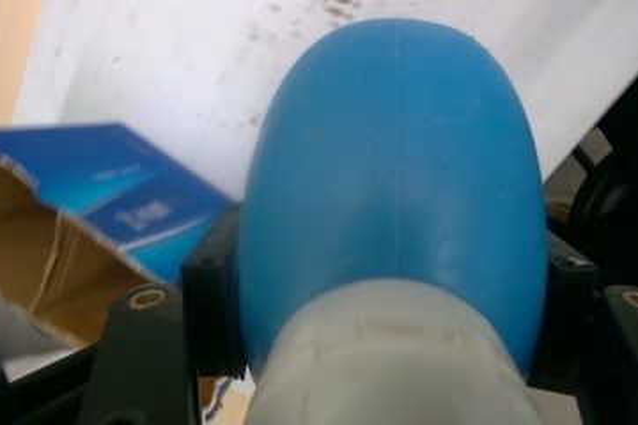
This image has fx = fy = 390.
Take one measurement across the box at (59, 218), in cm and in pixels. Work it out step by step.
Actual size ≈ 18.6 cm
Endpoints: (2, 301), (122, 127)
Size in pixels = √((122 - 2)² + (301 - 127)²) = 211 px
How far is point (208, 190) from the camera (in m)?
0.391
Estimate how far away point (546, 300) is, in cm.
7.7
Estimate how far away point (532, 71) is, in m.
0.321
